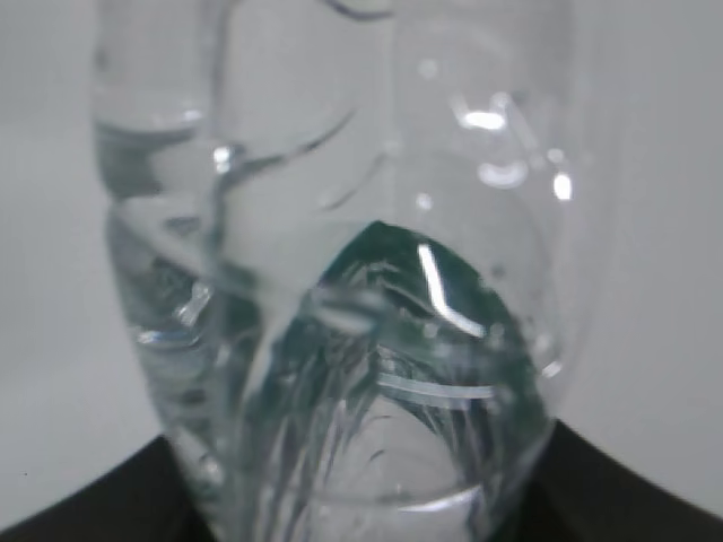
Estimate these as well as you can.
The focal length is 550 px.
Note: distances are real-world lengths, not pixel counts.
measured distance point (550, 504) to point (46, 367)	26.4 cm
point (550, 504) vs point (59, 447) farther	Point (59, 447)
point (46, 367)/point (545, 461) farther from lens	Point (46, 367)
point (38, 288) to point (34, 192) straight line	4.4 cm
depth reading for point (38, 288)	25.2 cm
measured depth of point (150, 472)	7.3 cm
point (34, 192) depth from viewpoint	24.2 cm
